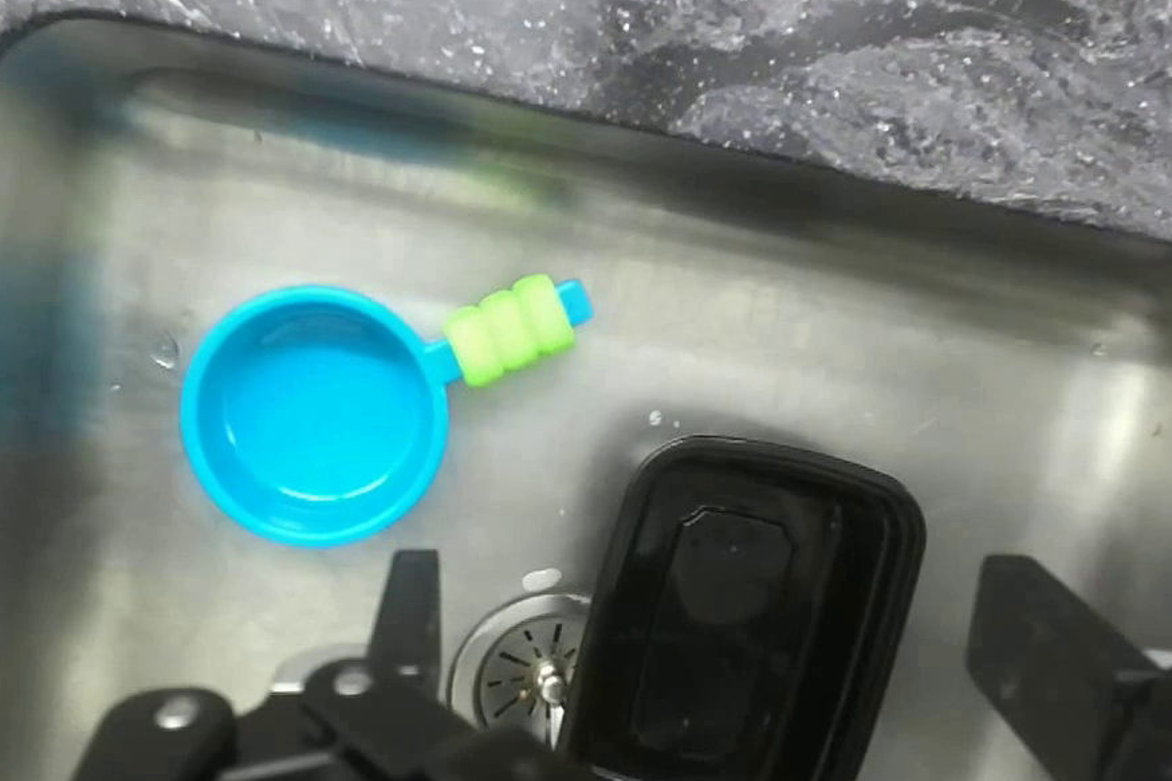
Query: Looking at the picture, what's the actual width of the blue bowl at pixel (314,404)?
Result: Around 117 mm across.
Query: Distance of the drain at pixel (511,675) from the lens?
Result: 525 mm or so.
